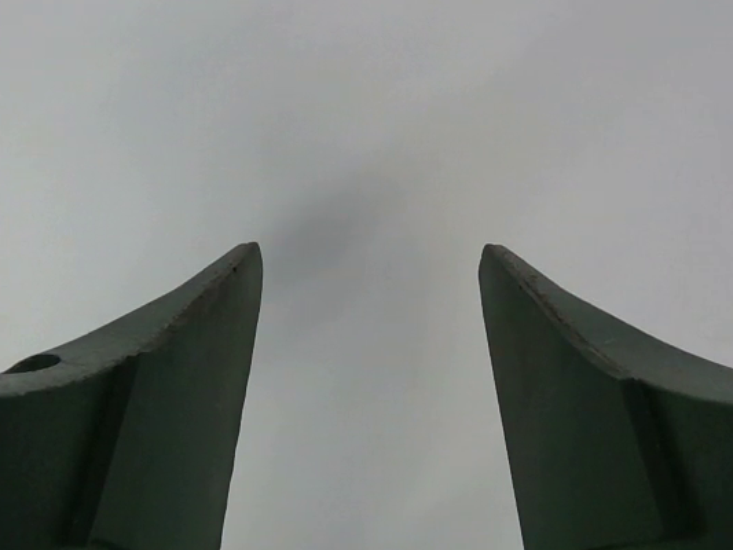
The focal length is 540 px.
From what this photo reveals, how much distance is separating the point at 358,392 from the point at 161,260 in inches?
5.74

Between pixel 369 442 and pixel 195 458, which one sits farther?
pixel 369 442

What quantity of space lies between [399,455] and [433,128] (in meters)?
0.22

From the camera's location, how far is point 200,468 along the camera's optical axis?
102 mm

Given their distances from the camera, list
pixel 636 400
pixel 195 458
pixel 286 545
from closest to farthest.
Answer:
pixel 636 400 < pixel 195 458 < pixel 286 545

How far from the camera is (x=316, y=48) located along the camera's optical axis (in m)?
0.36

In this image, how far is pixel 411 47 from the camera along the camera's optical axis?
37.2 cm

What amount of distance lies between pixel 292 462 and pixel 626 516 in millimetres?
276

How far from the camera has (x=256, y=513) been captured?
1.028 feet

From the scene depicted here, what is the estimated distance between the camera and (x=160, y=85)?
0.34m

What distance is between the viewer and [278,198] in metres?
0.34

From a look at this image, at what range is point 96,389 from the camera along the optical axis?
65mm

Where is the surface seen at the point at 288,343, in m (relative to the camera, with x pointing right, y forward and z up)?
(-0.049, 0.332, -0.044)

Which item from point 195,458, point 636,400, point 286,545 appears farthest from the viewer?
point 286,545

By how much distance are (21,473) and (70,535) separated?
15 millimetres

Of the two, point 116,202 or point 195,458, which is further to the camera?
point 116,202

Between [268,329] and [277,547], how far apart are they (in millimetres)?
128

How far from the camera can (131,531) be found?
0.251ft

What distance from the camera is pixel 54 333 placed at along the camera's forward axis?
30.0cm

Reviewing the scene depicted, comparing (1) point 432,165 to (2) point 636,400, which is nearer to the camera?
(2) point 636,400

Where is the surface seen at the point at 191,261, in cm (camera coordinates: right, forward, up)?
(-10.7, 32.5, 0.6)

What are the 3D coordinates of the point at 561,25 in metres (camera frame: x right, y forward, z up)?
(0.149, 0.404, 0.190)

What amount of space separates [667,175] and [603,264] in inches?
3.48
